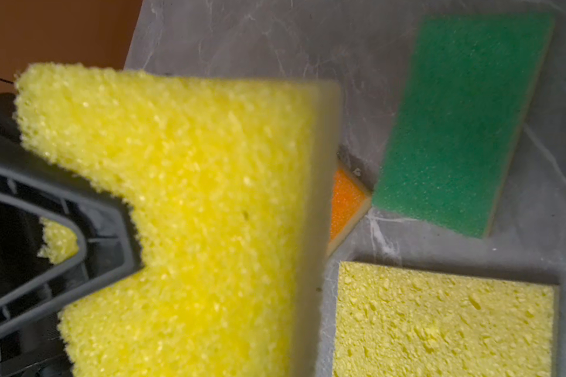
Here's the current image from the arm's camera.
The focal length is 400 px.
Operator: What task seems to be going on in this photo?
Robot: Picking up sponges
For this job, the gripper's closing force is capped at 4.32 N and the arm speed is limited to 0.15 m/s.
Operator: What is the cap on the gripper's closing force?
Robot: 4.32 N
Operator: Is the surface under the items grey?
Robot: Yes
Operator: What depth does the camera see the dark green sponge at <463, 126> at (mm)? Just the number.
Robot: 226
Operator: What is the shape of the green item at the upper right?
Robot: Rectangular
Operator: width of the dark green sponge at <463, 126> (mm)? Just the number.
Robot: 68
